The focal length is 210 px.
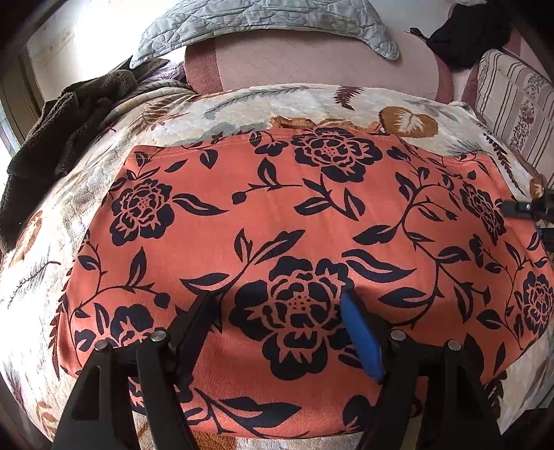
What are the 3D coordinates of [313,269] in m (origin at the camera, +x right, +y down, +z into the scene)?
(0.021, 0.018, 0.120)

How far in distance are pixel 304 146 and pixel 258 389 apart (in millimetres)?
179

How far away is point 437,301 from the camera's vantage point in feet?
0.313

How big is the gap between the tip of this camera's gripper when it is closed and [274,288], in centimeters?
1.6

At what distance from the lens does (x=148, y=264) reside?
127 mm

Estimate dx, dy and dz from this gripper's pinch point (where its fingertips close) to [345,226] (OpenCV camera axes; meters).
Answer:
(0.044, -0.042, 0.000)

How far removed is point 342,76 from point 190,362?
0.599m

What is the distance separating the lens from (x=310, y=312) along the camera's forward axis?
108 mm

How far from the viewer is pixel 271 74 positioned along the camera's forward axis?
0.405 meters

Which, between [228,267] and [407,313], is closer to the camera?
[407,313]

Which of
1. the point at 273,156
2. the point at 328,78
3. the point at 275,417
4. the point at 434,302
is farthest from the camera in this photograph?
the point at 328,78

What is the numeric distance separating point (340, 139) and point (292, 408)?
199mm

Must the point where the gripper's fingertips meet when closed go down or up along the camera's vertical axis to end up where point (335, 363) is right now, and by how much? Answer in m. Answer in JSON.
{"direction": "down", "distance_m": 0.029}

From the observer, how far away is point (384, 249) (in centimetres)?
11.9

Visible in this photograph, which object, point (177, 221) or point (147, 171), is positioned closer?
point (177, 221)

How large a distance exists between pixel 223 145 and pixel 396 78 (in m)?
0.541

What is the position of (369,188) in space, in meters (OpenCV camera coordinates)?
(0.069, -0.037, 0.143)

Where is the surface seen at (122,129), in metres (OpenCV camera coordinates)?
(-0.321, -0.225, 0.313)

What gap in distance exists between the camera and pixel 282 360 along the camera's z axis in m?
0.094

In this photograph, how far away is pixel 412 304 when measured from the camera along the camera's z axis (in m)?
0.098

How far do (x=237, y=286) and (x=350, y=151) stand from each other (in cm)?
13.9

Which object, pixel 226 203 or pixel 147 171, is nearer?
pixel 226 203

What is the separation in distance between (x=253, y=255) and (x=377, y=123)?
0.953ft

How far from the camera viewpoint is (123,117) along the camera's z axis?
0.347m

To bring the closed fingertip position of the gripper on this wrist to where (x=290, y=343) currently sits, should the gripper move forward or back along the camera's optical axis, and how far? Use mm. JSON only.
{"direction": "back", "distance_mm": 31}

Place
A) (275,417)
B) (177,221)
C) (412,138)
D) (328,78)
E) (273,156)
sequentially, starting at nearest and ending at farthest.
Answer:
(275,417) → (177,221) → (273,156) → (412,138) → (328,78)

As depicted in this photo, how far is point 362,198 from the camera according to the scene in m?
0.140
